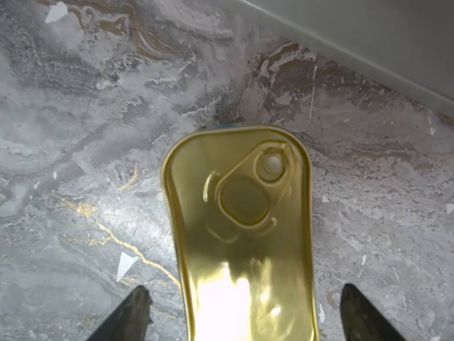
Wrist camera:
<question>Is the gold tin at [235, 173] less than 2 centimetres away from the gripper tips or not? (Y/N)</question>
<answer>N</answer>
